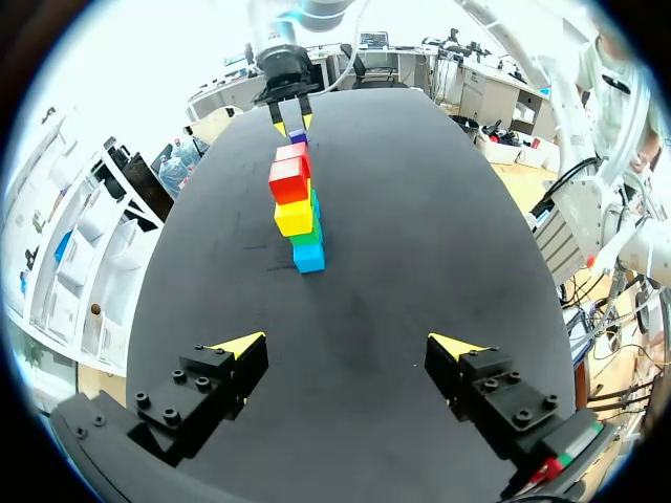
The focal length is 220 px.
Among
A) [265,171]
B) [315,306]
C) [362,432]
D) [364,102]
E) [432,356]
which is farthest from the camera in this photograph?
[364,102]

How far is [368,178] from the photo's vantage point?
34.0cm

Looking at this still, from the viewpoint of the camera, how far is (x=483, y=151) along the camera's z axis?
1437 mm

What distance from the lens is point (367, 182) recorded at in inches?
13.18

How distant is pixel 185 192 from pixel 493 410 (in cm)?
59.0

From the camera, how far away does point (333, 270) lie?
0.261m

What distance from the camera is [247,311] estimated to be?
0.800ft

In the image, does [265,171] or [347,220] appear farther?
[265,171]

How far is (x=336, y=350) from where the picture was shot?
8.38 inches

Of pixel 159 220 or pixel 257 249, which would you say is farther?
pixel 159 220

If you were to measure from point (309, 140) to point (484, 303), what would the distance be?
0.442 m

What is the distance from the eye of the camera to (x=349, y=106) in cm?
52.2

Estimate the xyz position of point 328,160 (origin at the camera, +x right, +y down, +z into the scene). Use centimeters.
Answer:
(-3.1, -17.5, 37.8)

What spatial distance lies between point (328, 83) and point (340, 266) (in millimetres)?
2478

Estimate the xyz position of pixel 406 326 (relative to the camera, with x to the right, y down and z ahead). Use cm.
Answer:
(6.4, 7.3, 21.7)

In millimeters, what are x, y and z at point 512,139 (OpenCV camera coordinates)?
(1466, -1025, 1322)

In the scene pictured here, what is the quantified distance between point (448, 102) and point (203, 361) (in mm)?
2778

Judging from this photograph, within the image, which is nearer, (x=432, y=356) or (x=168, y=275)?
(x=432, y=356)

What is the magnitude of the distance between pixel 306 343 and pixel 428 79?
2.846 meters

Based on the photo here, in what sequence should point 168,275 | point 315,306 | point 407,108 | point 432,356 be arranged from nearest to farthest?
point 432,356 → point 315,306 → point 168,275 → point 407,108

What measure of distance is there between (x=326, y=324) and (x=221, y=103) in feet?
11.644

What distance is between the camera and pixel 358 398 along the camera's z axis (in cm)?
18.4

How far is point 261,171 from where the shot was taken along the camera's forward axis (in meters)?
0.390
